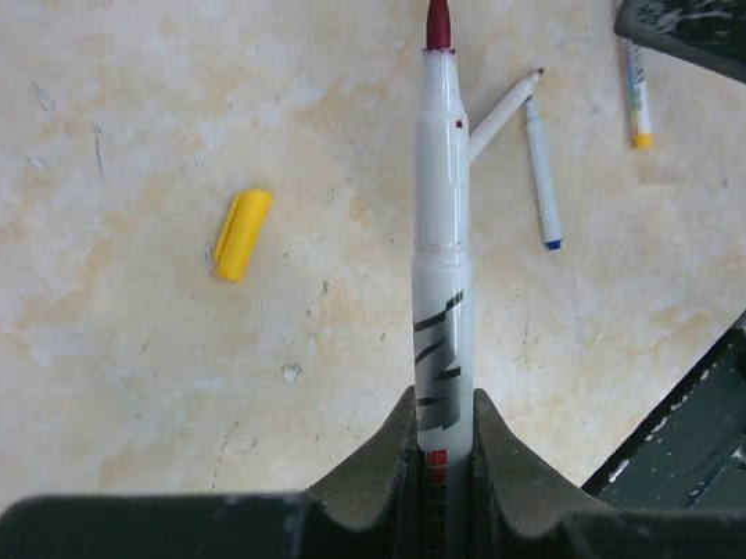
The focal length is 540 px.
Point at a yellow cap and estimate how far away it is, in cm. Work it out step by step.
Pixel: (248, 211)
Endpoints: (223, 276), (256, 191)
Apparent size = sqrt((256 - 223)^2 + (276 - 191)^2) = 91 px
Actual size: about 4.0 cm
Depth = focal length * actual size / apparent size = 540 * 4.0 / 91 = 23.7 cm
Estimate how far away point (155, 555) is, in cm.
3.2
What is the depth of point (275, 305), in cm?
25.0
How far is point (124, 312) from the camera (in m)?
0.224
